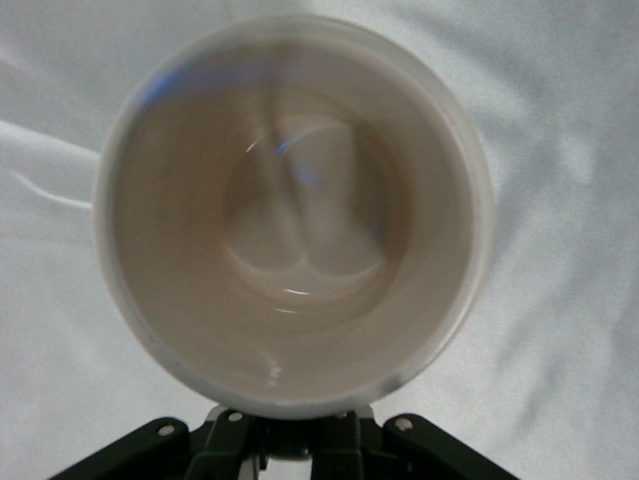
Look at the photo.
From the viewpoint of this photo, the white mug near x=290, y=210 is seventeen centimetres away.
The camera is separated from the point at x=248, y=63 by eleven centimetres.
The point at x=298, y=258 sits seventeen centimetres from the camera.
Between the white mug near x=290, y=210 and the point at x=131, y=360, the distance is eleven centimetres.
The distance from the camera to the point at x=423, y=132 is fifteen centimetres.
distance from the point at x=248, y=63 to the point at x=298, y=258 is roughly nine centimetres
